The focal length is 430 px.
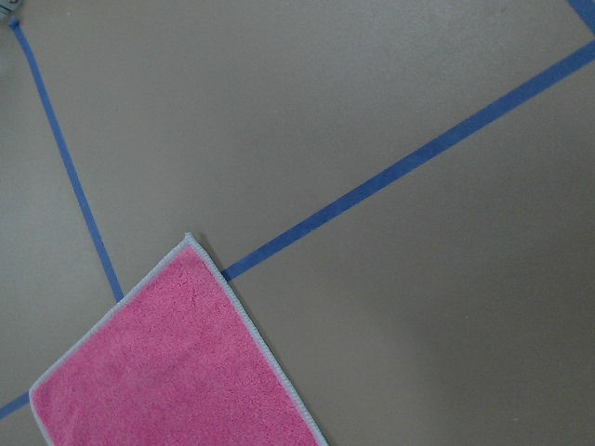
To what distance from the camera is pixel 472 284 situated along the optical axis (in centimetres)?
26.3

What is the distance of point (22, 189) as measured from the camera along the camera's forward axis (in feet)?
1.436

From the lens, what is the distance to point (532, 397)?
0.247 m

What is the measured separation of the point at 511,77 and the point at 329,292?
0.588 ft

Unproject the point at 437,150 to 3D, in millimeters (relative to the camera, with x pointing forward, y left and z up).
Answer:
(276, -90, 45)

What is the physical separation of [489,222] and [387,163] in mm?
74

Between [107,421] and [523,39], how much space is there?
427 millimetres

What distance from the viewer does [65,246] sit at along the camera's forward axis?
40.8 cm

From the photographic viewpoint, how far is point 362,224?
0.963 ft

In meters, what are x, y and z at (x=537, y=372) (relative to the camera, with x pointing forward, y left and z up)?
(0.247, -0.139, -0.087)

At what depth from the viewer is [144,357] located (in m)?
0.353

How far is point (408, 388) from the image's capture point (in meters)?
0.275

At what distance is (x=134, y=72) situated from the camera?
38.6cm

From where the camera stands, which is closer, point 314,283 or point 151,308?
point 314,283

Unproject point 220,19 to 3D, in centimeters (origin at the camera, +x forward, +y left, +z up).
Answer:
(35.1, 6.3, 16.6)

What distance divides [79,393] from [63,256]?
12.6 centimetres

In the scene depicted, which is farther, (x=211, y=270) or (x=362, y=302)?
(x=211, y=270)

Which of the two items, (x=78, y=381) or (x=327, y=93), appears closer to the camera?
(x=327, y=93)

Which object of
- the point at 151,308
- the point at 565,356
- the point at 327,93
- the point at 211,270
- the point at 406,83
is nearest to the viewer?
the point at 565,356

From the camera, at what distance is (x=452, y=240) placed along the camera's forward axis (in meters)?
0.270

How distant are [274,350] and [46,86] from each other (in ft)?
1.154

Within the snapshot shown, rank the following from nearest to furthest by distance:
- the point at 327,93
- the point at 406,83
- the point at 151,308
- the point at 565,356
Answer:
the point at 565,356 < the point at 406,83 < the point at 327,93 < the point at 151,308

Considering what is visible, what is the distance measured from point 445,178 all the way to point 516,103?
0.197ft
